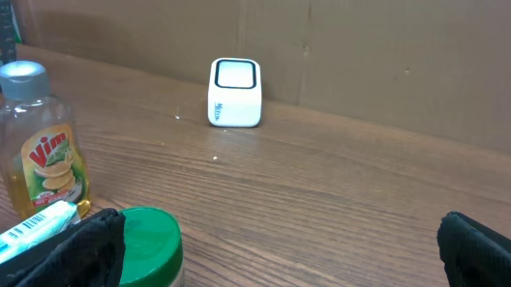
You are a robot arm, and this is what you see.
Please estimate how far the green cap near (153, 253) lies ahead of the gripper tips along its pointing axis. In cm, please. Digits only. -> 7.5
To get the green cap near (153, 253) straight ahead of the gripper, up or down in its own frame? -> down
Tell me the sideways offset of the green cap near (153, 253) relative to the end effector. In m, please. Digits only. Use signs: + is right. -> -0.090
